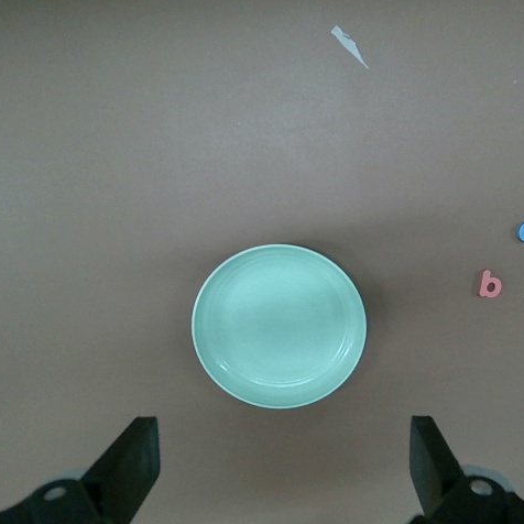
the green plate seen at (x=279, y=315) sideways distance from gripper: 30 millimeters to the left
